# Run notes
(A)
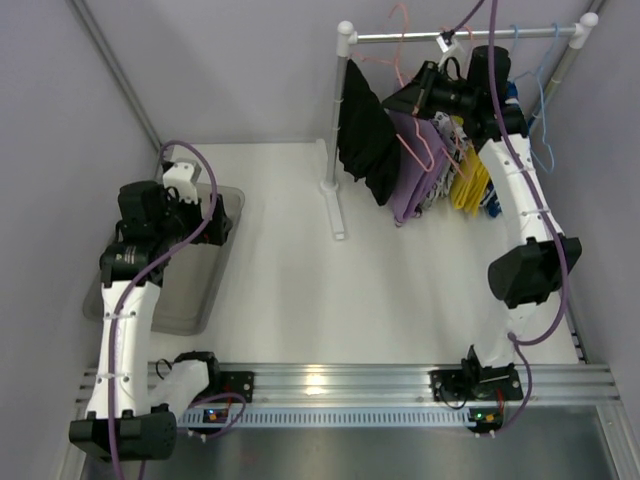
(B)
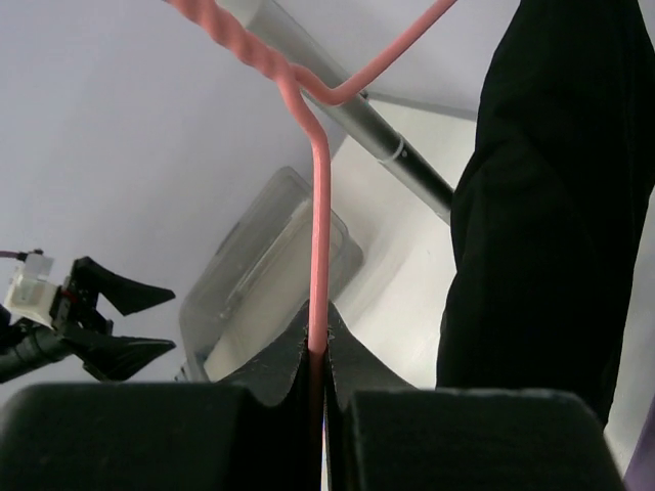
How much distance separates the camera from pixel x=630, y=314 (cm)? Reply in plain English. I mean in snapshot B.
40.9 cm.
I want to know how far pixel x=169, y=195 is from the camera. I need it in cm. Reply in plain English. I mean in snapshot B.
79.4 cm.
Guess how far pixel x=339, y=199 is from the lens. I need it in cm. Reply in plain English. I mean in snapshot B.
Maybe 79.9 cm.
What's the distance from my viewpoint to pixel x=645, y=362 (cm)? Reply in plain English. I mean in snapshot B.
The camera is 38.7 cm from pixel x=645, y=362.
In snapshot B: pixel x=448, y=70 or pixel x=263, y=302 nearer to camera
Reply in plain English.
Pretty sure it's pixel x=448, y=70.
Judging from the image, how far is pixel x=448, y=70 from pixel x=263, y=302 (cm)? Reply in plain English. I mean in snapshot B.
Estimated: 55.4 cm.
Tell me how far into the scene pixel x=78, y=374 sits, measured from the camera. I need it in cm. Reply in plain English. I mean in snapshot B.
About 85.9 cm.
